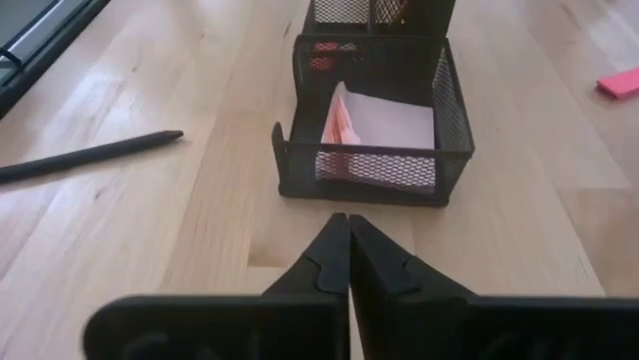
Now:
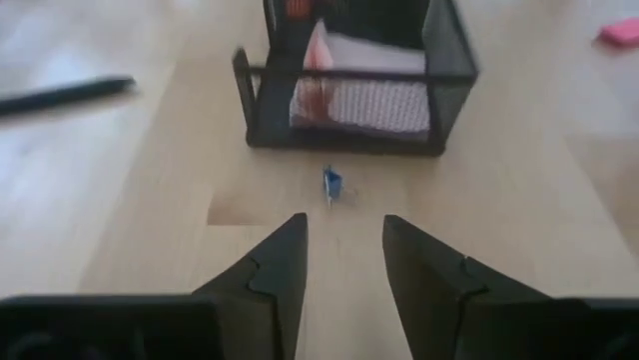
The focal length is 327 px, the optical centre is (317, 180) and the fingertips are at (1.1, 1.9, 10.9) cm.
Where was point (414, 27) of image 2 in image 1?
[425, 86]
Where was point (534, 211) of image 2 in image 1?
[525, 259]
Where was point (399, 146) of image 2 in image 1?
[410, 198]
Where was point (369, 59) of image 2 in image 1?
[385, 118]
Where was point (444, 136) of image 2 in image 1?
[448, 190]
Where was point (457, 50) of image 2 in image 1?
[459, 123]
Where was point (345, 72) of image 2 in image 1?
[361, 146]
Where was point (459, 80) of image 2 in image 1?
[459, 155]
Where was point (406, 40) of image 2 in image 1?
[417, 99]
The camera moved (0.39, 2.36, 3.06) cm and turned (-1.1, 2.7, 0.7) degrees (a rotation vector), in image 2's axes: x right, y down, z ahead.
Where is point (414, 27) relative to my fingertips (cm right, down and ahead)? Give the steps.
Same point in image 1: (425, 86)
Lens distortion: small
With the camera's turn undone = (425, 86) rotated by (1.1, -2.7, -0.7) degrees = (408, 79)
Parallax in y = 79 - 27 = 52 px
Pixels from centre = 79 - 180 = -101 px
Depth = (focal length * move down - pixels from centre * move ahead) / parallax = (327 * 2.36 - (-101) * 3.06) / 52 = (771.72 - (-309.06)) / 52 = 1080.78 / 52 = 20.8 cm
Right of the camera = (x - centre x) * depth / focal length = (414 - 317) * 20.8 / 327 = 6.2 cm
Down from the camera = (y - centre y) * depth / focal length = (27 - 180) * 20.8 / 327 = -9.7 cm
Offset = (right, down, depth) - fingertips = (6.2, -9.7, 20.8) - (1.1, 1.9, 10.9) = (5.1, -11.6, 9.9) cm
Would the fingertips close on that exact spot? no
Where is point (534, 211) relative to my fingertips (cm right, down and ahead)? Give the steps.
Same point in image 1: (525, 259)
Lens distortion: small
With the camera's turn undone = (525, 259) rotated by (1.1, -2.7, -0.7) degrees = (504, 248)
Parallax in y = 248 - 211 = 37 px
Pixels from centre = 248 - 180 = 68 px
Depth = (focal length * move down - pixels from centre * move ahead) / parallax = (327 * 2.36 - 68 * 3.06) / 37 = (771.72 - 208.08) / 37 = 563.64 / 37 = 15.2 cm
Right of the camera = (x - centre x) * depth / focal length = (534 - 317) * 15.2 / 327 = 10.1 cm
Down from the camera = (y - centre y) * depth / focal length = (211 - 180) * 15.2 / 327 = 1.4 cm
Offset = (right, down, depth) - fingertips = (10.1, 1.4, 15.2) - (1.1, 1.9, 10.9) = (9.0, -0.5, 4.3) cm
Would the fingertips close on that exact spot? no
